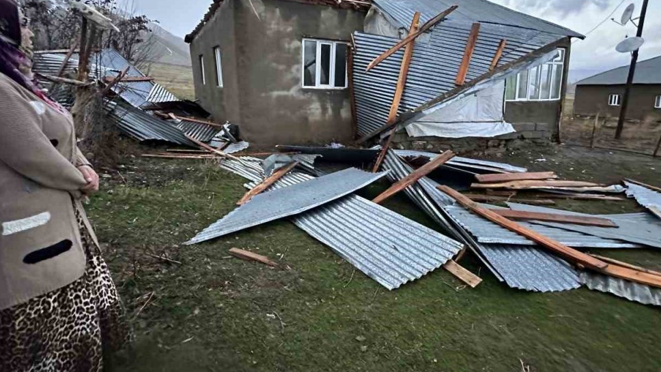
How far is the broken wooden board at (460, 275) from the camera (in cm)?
335.4
